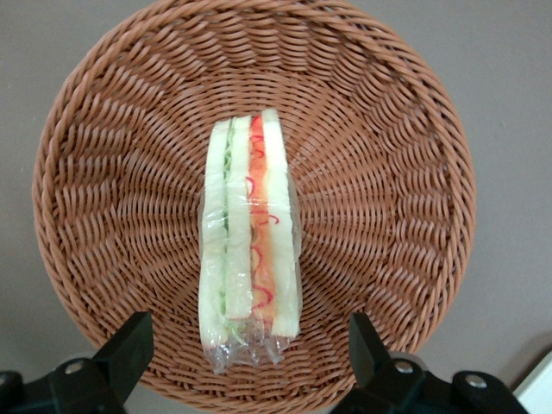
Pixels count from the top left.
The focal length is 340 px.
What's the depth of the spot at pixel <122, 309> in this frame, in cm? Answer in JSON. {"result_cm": 26}
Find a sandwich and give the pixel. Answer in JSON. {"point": [250, 233]}
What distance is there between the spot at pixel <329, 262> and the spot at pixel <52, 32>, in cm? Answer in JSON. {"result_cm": 28}
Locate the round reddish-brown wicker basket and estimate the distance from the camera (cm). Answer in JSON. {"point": [388, 172], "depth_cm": 26}
